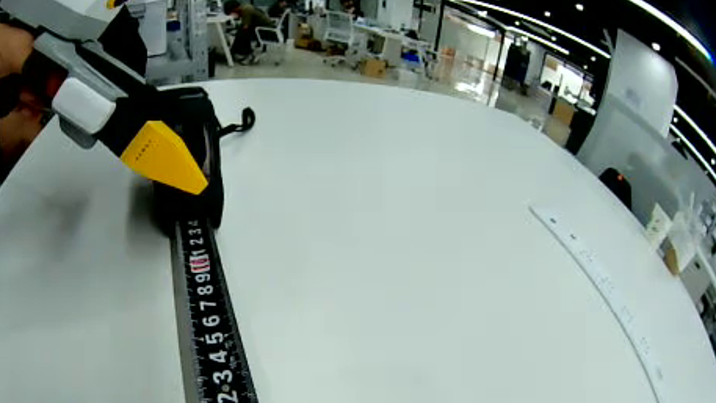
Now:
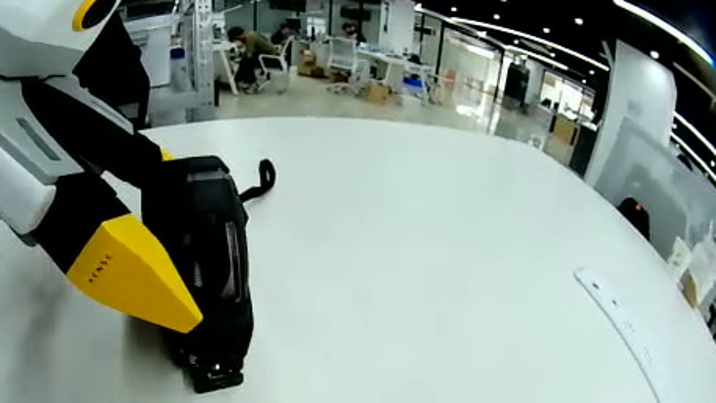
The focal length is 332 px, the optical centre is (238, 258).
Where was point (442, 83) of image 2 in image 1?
[441, 60]
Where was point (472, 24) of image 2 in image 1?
[472, 3]
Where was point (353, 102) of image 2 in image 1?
[349, 75]
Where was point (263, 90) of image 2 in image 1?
[260, 61]
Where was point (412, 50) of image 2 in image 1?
[410, 26]
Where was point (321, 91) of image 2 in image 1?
[318, 64]
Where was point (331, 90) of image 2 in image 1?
[327, 62]
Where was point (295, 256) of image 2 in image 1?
[267, 175]
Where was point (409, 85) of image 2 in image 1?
[407, 60]
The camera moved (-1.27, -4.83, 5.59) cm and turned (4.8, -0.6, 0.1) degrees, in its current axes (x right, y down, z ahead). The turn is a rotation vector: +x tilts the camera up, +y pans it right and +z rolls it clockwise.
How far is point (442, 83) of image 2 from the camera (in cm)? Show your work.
Same point in image 1: (441, 60)
Lens distortion: too large to triangulate
Estimated depth ≈ 382.5 cm
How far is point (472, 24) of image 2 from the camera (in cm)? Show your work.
Same point in image 1: (472, 3)
Lens distortion: too large to triangulate
Estimated depth ≈ 350.6 cm
